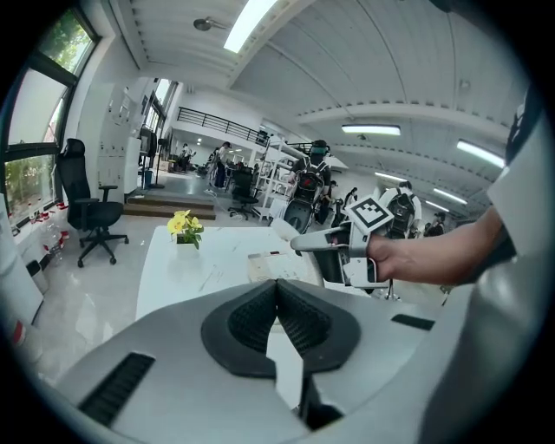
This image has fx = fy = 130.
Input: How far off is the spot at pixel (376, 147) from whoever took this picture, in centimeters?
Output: 311.7cm
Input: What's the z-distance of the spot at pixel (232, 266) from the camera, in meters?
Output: 0.431m
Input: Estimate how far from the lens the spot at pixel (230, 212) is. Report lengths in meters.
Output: 3.113m
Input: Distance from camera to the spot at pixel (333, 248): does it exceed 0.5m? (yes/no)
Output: No
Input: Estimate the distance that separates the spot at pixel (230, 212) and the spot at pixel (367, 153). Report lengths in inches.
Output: 179.3in
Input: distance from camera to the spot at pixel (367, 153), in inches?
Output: 137.0in
